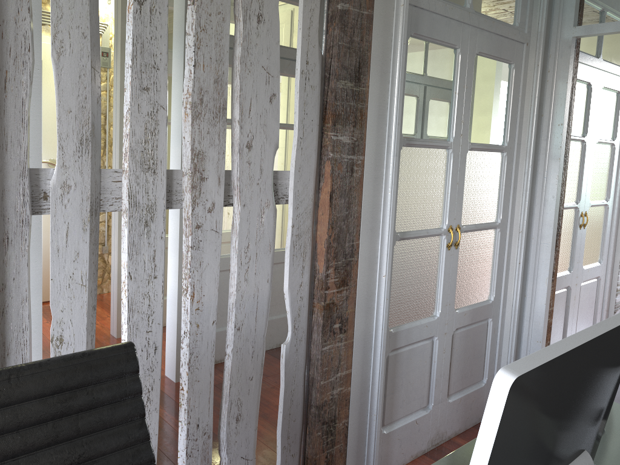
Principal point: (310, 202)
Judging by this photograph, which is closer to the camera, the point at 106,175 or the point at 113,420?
the point at 113,420

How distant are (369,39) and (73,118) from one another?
1.11 meters

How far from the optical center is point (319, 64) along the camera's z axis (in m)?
1.92

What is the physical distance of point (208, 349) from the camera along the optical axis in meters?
1.73

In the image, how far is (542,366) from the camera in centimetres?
71

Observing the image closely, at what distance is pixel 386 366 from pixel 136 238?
136 cm

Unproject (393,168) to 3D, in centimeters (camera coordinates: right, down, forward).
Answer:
(33, -14, 214)

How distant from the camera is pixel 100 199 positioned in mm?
1466

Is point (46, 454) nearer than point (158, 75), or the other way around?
point (46, 454)

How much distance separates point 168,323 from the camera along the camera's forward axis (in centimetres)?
333

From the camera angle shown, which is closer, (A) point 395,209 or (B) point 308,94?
(B) point 308,94

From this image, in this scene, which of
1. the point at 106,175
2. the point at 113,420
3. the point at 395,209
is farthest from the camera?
the point at 395,209

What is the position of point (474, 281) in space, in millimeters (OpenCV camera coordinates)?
(868, 414, 2820)

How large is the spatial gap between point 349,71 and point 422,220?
836 millimetres

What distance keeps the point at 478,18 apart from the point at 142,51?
169 cm

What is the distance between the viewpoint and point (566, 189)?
3.44 meters

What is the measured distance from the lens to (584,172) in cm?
356

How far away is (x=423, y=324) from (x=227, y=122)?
1.78 meters

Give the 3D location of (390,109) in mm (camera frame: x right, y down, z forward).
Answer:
(319, -368, 2119)

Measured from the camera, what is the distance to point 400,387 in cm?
248

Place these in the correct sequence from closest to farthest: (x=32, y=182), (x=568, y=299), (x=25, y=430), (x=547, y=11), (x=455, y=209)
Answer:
(x=25, y=430) → (x=32, y=182) → (x=455, y=209) → (x=547, y=11) → (x=568, y=299)

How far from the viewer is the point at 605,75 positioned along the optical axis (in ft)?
11.8

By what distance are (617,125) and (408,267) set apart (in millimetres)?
2430
